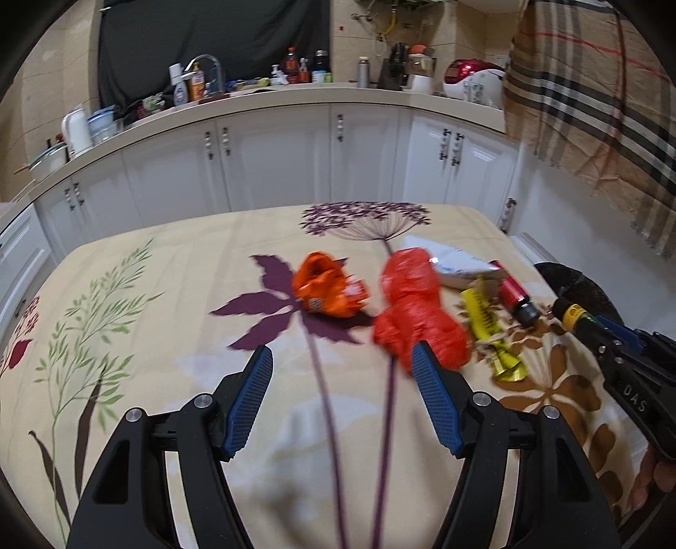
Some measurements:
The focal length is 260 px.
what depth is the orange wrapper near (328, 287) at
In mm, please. 187 millimetres
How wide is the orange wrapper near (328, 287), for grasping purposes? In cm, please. 5.6 centimetres
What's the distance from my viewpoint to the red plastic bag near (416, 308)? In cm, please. 15.4 centimetres
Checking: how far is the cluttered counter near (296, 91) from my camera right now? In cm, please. 73.9 centimetres
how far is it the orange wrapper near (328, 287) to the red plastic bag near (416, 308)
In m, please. 0.066 metres
